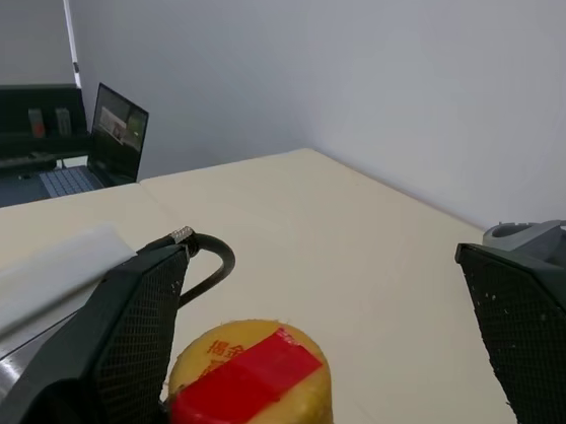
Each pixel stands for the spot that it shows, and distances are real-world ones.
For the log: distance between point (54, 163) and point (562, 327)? About 103.5 cm
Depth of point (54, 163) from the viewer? About 91.8 cm
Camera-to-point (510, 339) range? About 7.9 cm
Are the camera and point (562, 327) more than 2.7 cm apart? Yes
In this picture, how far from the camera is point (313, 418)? About 7.4 cm
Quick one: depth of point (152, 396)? About 7.3 cm
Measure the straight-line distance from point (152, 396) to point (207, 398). About 1.0 cm
